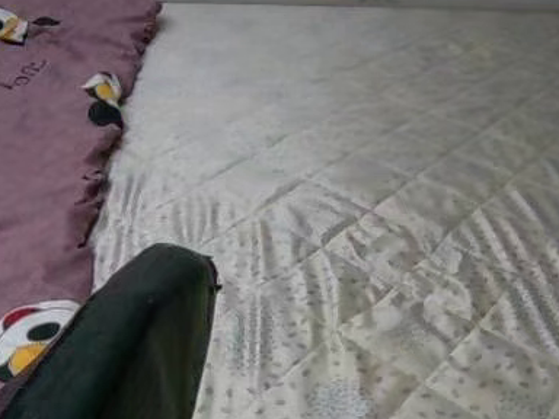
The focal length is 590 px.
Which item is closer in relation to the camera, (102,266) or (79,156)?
(102,266)

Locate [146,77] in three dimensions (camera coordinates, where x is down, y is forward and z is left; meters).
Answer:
(-0.211, 0.997, 0.210)

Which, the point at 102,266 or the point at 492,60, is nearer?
the point at 102,266

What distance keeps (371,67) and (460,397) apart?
0.701 meters

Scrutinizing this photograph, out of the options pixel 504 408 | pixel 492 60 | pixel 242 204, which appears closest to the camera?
pixel 504 408

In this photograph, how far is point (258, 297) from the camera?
57.6 centimetres

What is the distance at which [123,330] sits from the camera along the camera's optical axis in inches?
2.82

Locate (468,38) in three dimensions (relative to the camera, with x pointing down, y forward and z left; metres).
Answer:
(-0.349, 1.181, -0.385)

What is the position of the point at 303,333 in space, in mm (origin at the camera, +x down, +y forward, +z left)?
(113, 535, -23)

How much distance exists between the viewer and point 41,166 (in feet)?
2.396

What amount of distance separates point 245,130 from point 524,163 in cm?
39.1

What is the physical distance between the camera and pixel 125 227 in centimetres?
67.3

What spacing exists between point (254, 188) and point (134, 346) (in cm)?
66.1

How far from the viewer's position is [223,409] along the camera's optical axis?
18.67 inches

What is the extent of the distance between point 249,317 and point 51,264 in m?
0.194

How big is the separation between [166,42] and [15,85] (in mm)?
304

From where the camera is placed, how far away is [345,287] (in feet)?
1.916

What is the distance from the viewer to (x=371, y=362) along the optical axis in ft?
1.656

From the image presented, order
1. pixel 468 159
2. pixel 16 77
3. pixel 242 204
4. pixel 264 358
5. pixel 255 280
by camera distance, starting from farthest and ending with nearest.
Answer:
1. pixel 16 77
2. pixel 468 159
3. pixel 242 204
4. pixel 255 280
5. pixel 264 358

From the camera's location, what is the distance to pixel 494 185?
73.2 centimetres

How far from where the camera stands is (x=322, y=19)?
1.247 meters

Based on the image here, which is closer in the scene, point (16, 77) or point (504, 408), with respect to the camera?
point (504, 408)

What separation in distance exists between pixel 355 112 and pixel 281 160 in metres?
0.179
